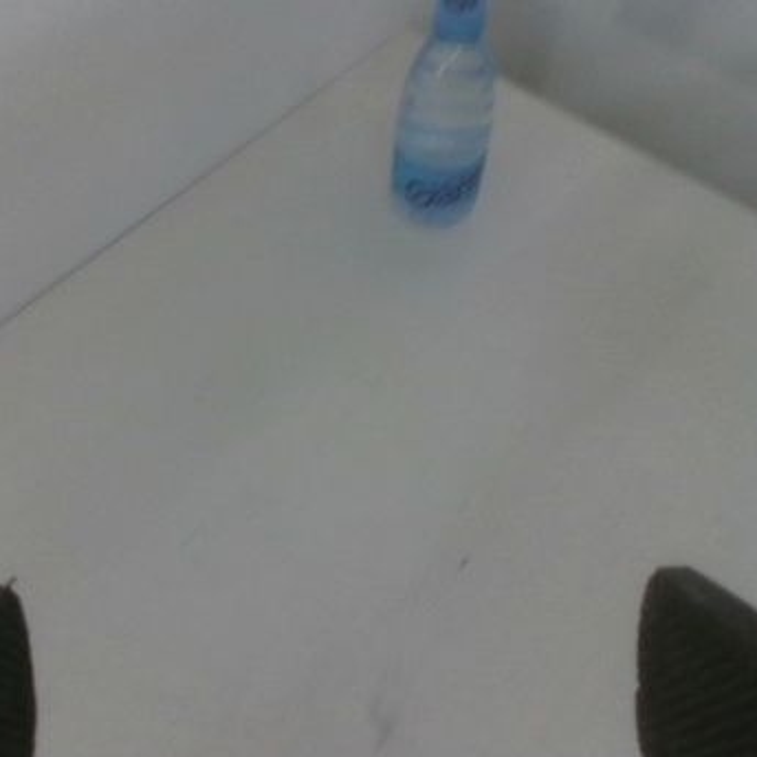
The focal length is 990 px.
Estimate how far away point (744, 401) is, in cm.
63.7
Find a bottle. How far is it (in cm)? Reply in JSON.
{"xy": [447, 91], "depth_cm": 63.4}
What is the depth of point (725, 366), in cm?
65.3
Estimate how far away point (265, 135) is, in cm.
79.1
